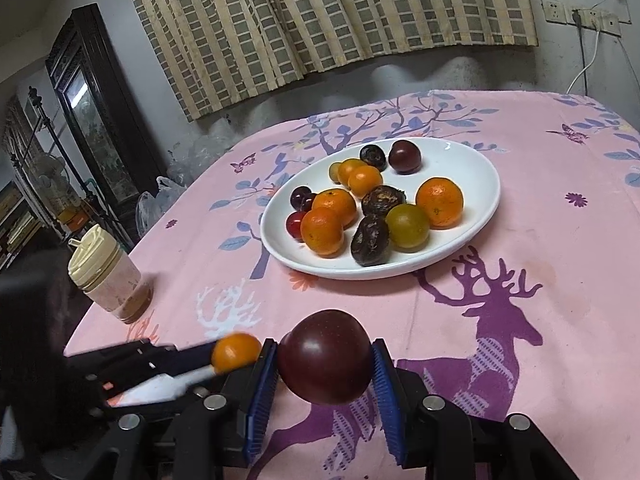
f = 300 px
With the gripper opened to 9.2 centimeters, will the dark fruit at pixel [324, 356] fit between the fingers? Yes.
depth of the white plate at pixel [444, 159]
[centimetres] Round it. 32
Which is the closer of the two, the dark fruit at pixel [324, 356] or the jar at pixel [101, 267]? dark fruit
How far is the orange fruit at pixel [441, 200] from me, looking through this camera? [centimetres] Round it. 23
